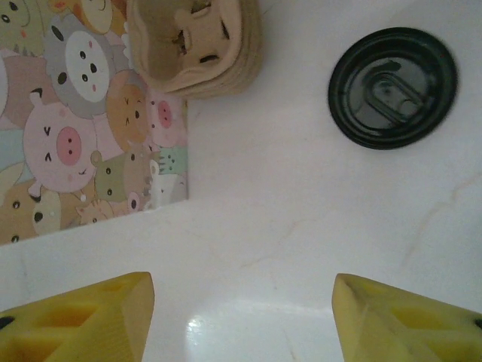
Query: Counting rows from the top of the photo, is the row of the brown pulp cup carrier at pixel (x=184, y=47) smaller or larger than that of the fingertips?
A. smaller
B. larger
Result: A.
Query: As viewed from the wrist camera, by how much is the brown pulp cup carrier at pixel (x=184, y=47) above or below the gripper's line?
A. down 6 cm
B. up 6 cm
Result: B.
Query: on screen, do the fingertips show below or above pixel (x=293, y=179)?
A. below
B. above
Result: A.
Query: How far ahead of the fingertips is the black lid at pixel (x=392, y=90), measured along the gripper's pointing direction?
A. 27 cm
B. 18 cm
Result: B.
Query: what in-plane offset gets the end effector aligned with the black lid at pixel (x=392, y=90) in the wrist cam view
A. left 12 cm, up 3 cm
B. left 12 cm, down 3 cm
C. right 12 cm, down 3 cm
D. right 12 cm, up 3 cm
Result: D.
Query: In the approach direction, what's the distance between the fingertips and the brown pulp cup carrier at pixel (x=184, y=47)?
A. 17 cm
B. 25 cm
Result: B.
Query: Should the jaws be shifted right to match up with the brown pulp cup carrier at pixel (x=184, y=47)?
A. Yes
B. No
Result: B.
